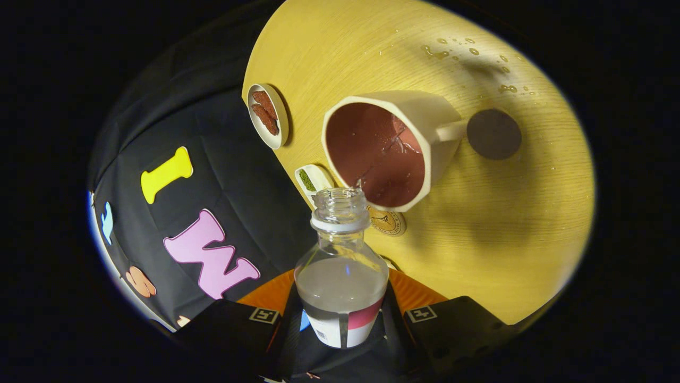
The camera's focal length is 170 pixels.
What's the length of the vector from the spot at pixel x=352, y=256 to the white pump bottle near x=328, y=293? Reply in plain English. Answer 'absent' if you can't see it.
absent

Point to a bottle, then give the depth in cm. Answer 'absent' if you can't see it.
x=341, y=266, 9.4 cm

